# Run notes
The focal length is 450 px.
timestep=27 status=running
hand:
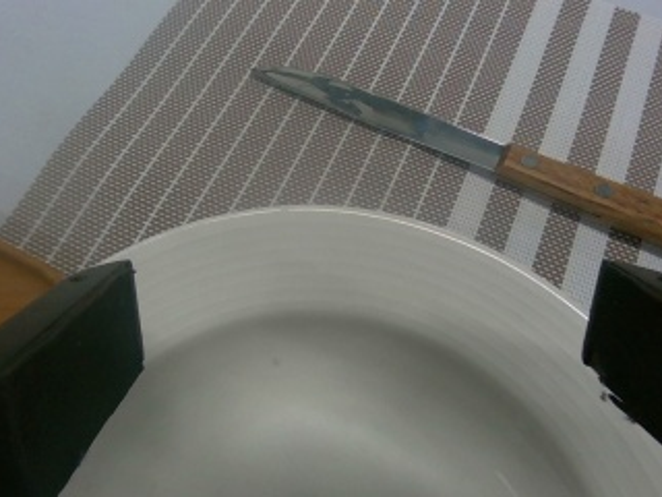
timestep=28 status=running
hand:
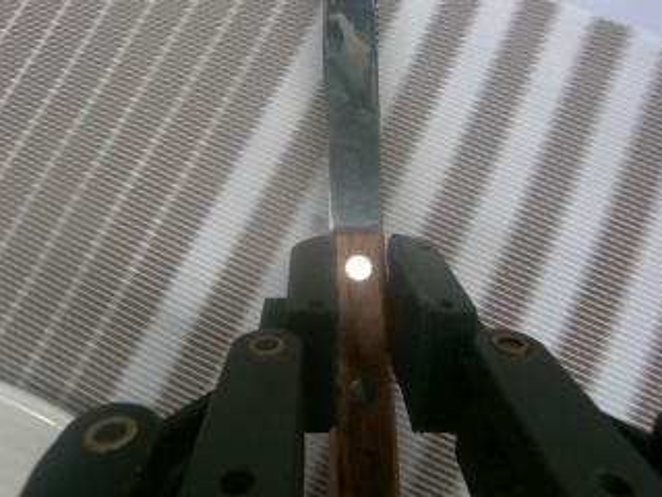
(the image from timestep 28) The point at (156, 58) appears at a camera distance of 5.4 inches.
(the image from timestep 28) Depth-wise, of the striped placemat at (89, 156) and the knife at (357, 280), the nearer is the knife.
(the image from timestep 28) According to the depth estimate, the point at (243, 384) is 2.4 inches from the camera.
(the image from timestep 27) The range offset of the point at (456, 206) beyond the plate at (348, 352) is 1.4 inches.
